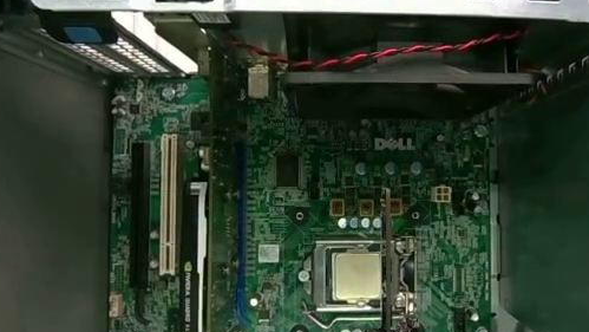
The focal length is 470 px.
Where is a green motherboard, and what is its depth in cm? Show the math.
Position in the image: (248, 241)
Edges: (111, 249), (489, 249)
Size in pixels = 489 - 111 = 378 px
True size ≈ 24.2 cm
Depth = focal length × true size / size in pixels = 470 × 24.2 / 378 = 30.1 cm
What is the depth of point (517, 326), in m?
0.316
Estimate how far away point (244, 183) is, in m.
0.296
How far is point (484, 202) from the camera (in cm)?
30.9
